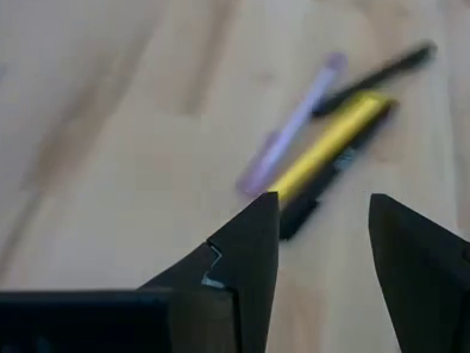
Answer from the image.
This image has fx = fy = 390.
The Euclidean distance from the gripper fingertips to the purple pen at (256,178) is 10.8 centimetres.
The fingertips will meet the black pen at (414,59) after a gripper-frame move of 8.9 centimetres right, 1.3 centimetres up and 21.7 centimetres forward.
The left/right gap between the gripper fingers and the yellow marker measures 4.3 centimetres right.
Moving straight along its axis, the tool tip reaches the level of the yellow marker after 15.5 centimetres.
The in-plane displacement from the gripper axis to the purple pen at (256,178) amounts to 2.9 centimetres left and 3.6 centimetres down.
